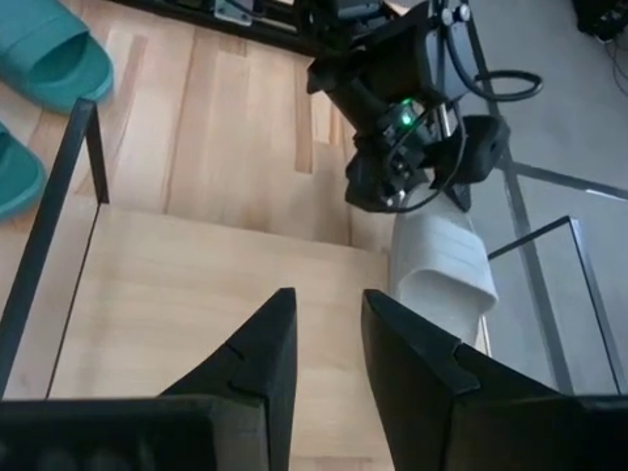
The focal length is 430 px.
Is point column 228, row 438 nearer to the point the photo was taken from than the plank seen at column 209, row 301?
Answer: Yes.
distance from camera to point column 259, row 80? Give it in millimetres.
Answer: Estimated at 558 millimetres.
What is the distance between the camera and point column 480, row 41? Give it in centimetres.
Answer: The camera is 242.8 centimetres from point column 480, row 41.
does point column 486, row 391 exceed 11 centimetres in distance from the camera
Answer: No.
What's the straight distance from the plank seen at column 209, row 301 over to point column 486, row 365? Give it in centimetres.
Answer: It's about 32.8 centimetres.
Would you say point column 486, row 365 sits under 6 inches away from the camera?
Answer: Yes.
